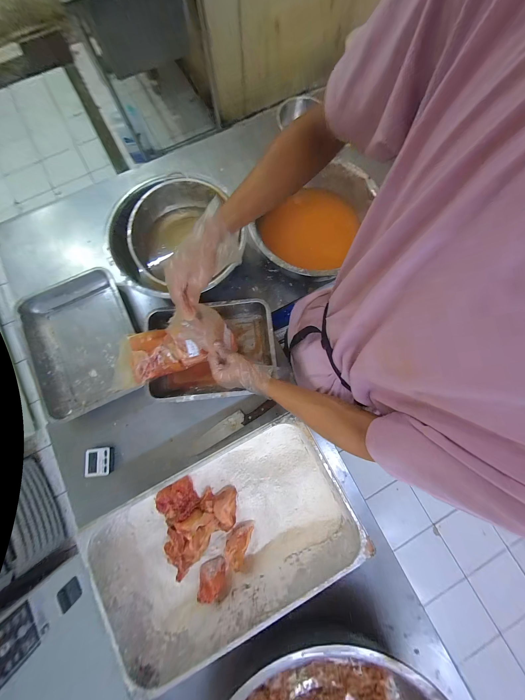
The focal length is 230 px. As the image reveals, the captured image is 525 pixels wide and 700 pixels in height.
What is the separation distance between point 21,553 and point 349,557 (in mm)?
1631

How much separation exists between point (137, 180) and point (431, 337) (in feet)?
3.51

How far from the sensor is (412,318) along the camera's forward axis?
0.23 meters

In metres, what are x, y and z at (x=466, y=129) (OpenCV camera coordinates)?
(0.145, -0.157, 0.161)

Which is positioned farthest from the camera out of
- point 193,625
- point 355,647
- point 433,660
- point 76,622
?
point 76,622

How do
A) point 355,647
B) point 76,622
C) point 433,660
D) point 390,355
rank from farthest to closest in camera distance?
1. point 76,622
2. point 433,660
3. point 355,647
4. point 390,355

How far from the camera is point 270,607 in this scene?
0.45m

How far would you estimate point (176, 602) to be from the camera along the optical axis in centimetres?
52.7

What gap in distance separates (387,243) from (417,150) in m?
0.08

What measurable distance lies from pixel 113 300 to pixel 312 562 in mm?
861

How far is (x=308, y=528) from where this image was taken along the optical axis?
0.56 m

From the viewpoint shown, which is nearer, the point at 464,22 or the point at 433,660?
the point at 464,22

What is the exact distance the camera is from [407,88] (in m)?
0.20

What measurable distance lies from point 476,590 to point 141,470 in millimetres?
2383

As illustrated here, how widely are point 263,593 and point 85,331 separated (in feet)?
2.70

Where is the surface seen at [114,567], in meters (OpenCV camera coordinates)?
(-0.327, 0.480, 0.500)

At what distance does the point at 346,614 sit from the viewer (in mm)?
567

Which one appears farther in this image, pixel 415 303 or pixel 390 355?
pixel 390 355

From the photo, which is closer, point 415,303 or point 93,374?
point 415,303

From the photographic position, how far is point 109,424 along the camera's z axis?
653 mm

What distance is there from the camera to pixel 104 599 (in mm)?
439

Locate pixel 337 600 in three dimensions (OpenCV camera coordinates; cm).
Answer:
(19.5, 64.7, 58.4)

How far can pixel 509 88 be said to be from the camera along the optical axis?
138 mm
